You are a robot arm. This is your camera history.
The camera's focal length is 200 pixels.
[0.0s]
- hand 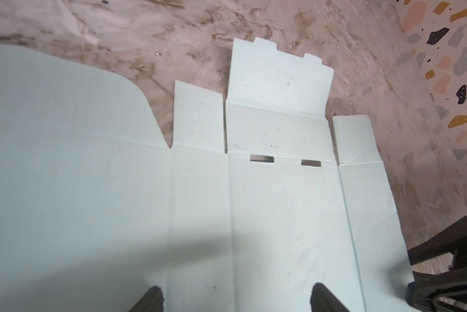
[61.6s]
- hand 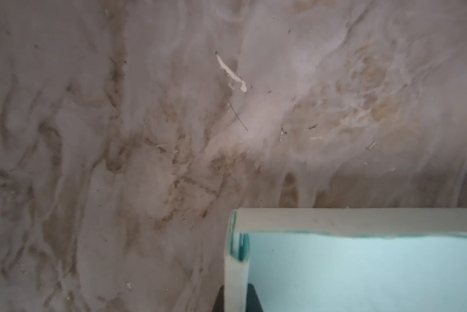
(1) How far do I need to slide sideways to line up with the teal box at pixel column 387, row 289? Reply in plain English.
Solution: Seen from the wrist camera, the teal box at pixel column 387, row 289 is offset from the fingertips by 0.073 meters to the right.
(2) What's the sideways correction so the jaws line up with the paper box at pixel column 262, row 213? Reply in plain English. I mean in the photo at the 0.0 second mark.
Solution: I need to move sideways to line up with the paper box at pixel column 262, row 213, and the move is 0.021 meters to the right.
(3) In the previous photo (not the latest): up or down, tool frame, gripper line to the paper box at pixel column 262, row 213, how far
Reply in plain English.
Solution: In the tool frame, the up-or-down offset from the tool line to the paper box at pixel column 262, row 213 is 0.006 meters up.
